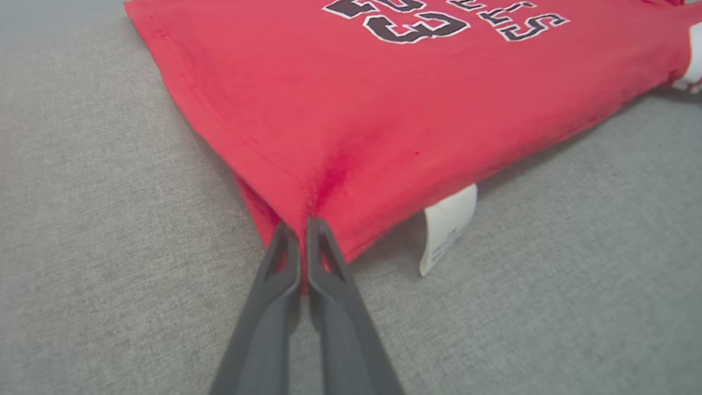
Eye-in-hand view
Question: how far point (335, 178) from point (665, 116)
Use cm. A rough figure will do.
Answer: approx 21 centimetres

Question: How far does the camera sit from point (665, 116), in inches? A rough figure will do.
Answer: Estimated at 9 inches.

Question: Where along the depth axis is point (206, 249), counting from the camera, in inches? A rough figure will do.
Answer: Around 5 inches.

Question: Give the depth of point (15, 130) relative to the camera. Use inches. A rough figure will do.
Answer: About 7 inches from the camera.

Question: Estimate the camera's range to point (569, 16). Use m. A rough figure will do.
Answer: About 0.25 metres.

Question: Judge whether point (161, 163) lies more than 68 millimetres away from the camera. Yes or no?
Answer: Yes

